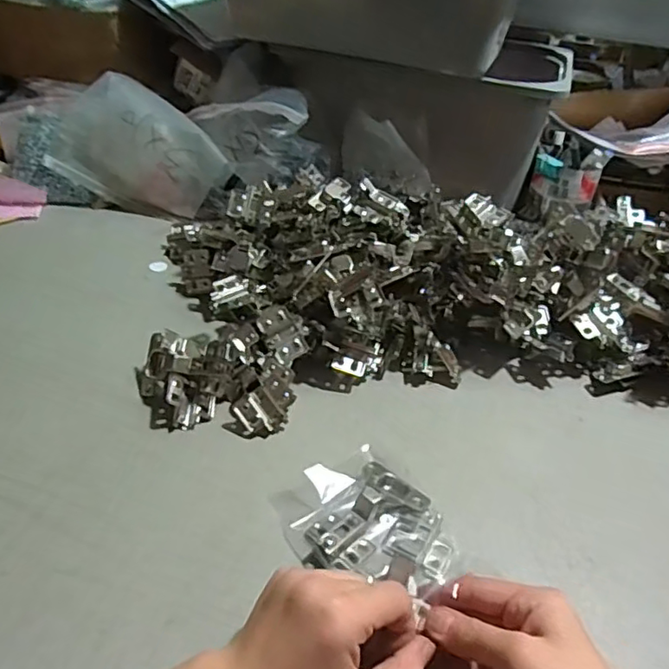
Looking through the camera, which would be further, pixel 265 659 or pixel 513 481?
pixel 513 481

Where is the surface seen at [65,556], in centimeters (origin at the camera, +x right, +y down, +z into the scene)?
(-19.2, 15.9, 42.4)

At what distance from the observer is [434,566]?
1.434ft

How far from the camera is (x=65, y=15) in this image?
0.876 m

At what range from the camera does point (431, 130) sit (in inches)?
31.66

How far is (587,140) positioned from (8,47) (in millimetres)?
892

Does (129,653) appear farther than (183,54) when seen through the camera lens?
No

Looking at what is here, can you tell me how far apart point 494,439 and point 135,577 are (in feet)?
1.079

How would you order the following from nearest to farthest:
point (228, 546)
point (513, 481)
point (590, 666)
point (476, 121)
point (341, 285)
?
point (590, 666) < point (228, 546) < point (513, 481) < point (341, 285) < point (476, 121)

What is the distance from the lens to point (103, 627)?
1.269 ft

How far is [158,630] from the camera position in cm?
38.8

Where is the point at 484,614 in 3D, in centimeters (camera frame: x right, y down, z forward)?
(9.2, 17.2, 36.6)

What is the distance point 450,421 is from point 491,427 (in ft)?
0.127

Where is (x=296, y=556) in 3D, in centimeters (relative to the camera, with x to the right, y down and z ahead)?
(-2.8, 16.4, 44.0)

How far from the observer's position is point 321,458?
51.2cm

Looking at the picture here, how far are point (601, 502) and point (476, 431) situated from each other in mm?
119

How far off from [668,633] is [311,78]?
74.1cm

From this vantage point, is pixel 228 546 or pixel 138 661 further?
pixel 228 546

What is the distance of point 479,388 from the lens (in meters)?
0.608

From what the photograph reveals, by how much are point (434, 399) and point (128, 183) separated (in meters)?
0.576

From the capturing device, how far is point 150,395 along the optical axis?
55.4cm

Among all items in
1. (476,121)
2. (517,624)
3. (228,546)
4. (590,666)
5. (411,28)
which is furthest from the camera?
(476,121)

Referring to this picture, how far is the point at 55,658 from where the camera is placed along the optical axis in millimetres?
371
